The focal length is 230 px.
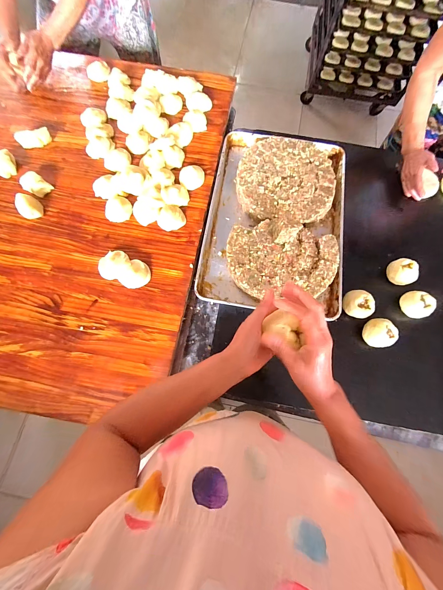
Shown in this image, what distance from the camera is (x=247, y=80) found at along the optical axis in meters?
2.04

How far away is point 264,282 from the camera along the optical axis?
0.63 metres

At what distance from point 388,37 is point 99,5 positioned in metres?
1.68

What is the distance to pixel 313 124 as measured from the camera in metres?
1.81

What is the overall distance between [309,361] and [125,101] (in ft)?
3.39

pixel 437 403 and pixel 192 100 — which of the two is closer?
pixel 437 403

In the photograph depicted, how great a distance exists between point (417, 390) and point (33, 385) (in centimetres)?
104.0

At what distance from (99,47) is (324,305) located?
65.00 inches

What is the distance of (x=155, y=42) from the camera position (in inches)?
44.43

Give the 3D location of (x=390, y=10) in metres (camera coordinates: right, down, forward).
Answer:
(0.986, -1.660, 1.355)

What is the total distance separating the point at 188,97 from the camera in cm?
82.9

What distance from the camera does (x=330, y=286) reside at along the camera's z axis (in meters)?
0.69

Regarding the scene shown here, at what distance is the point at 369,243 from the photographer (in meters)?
0.74

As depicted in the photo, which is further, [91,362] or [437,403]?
[437,403]

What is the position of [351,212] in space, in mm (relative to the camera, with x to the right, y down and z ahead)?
(433, -275, 771)

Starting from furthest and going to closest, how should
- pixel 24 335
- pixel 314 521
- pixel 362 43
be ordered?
pixel 362 43, pixel 24 335, pixel 314 521

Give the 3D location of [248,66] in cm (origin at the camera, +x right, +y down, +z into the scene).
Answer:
(23.8, -203.4, 206.6)

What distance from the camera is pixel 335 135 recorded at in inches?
68.33

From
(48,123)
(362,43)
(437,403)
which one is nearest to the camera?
(437,403)

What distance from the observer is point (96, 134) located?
0.75 meters

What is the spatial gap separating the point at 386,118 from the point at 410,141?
4.853ft

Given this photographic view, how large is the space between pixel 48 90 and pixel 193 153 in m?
0.61

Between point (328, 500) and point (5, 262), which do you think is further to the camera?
point (5, 262)
